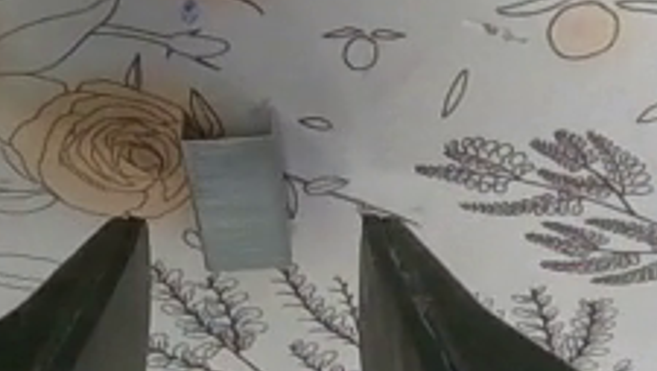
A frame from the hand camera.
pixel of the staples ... x=237, y=200
